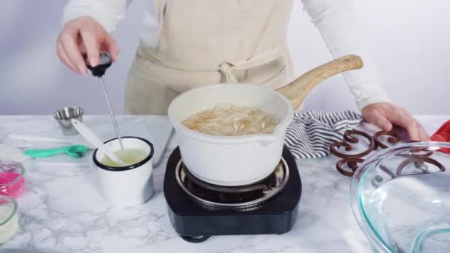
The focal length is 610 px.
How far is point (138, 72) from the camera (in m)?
1.334
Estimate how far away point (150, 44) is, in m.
1.283
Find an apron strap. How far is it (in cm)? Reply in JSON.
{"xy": [220, 66], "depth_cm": 125.5}
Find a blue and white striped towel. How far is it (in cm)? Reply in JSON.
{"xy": [318, 132], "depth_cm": 113.8}
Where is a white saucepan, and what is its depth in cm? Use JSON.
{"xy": [246, 147], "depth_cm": 86.5}
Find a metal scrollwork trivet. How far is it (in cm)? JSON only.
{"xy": [373, 145], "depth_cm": 110.2}
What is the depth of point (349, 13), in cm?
124.8
